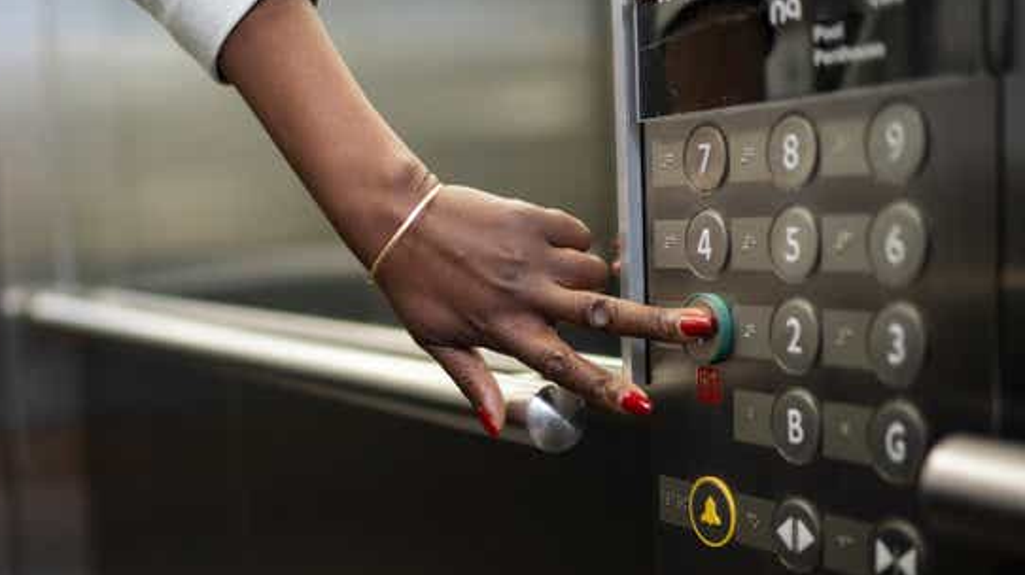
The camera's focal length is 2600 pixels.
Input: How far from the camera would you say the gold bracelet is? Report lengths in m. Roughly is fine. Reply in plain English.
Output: The depth is 1.2 metres.
